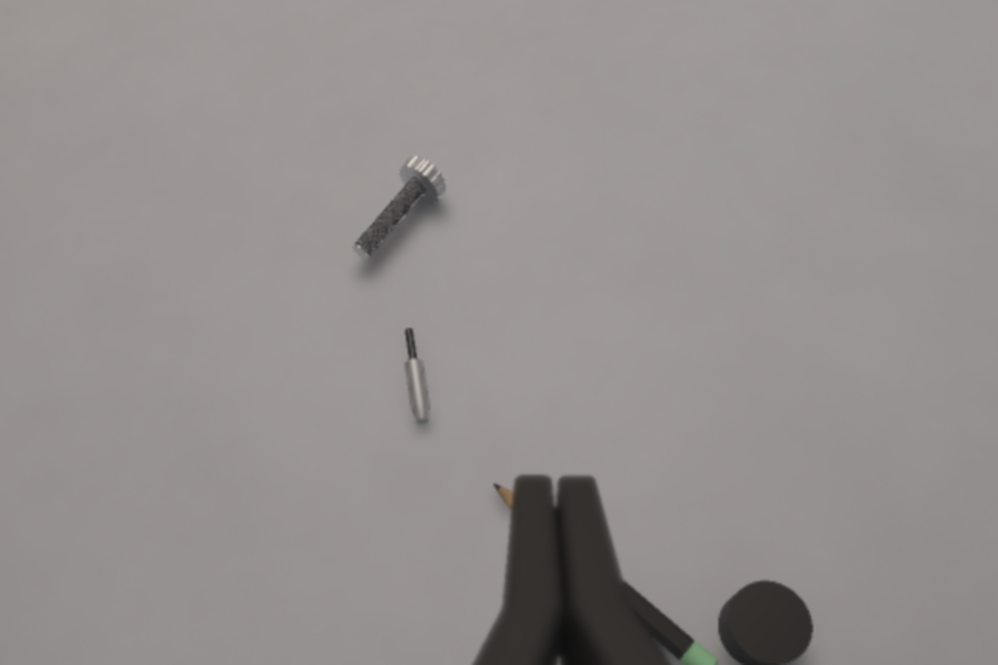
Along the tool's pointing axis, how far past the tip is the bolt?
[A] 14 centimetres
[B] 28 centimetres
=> [B]
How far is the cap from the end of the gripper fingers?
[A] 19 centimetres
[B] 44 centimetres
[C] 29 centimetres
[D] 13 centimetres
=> [A]
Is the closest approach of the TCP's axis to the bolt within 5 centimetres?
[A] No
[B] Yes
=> [A]
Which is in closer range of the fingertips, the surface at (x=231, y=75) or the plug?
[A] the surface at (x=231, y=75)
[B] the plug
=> [B]
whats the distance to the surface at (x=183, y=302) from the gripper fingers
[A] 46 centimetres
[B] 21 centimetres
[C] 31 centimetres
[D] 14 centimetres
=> [C]
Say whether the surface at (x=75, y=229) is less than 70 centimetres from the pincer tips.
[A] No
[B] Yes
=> [B]
